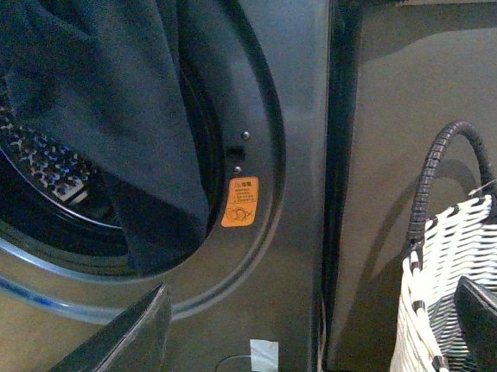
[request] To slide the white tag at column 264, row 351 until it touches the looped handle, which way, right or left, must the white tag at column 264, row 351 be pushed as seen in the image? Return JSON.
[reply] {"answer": "right"}
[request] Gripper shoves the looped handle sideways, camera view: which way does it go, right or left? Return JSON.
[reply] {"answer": "right"}
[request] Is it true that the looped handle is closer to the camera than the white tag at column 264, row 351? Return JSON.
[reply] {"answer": "yes"}
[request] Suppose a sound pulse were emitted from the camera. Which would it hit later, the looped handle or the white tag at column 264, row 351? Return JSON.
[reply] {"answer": "the white tag"}
